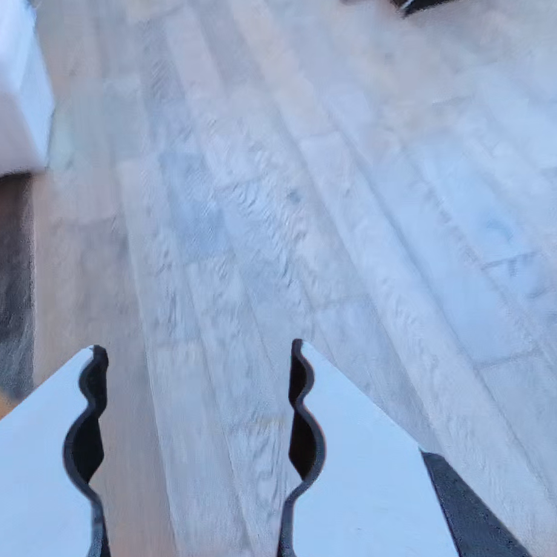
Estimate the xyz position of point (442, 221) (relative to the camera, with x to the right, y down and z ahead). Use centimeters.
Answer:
(47.7, -14.0, 165.5)

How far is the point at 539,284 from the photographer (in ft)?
4.862

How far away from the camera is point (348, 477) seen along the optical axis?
8.4cm

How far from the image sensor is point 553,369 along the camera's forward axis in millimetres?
1300

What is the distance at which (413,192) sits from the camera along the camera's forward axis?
1.746 m

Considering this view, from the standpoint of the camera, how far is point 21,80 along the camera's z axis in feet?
5.698

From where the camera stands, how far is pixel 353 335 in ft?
4.511

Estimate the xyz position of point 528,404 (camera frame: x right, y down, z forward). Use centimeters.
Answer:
(58.8, 31.8, 123.4)

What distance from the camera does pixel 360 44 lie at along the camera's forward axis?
235.4cm

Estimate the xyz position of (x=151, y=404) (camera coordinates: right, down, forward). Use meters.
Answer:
(-0.339, 0.339, 1.229)

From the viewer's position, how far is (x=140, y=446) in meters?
1.148

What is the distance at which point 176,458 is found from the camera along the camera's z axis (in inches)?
44.35
